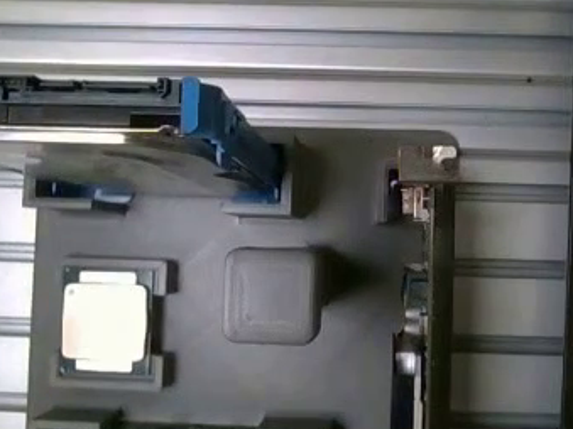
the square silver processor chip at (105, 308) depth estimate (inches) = 12.9
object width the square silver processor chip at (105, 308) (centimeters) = 4.2
